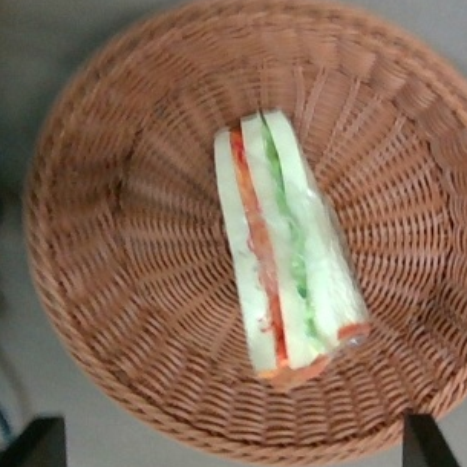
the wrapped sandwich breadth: 5.4 cm
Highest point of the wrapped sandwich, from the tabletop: 12.3 cm
